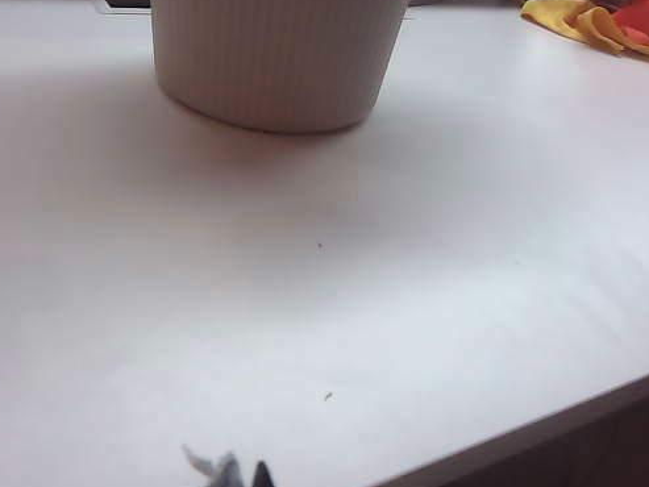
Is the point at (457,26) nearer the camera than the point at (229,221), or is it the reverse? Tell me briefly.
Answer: Looks like the point at (229,221).
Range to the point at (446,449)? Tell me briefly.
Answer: That's 25.6 centimetres.
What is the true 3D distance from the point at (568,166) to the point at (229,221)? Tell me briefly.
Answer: About 30.0 centimetres apart.
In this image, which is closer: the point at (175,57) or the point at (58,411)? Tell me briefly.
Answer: The point at (58,411), I think.
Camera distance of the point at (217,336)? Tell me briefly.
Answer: Roughly 28.2 centimetres.
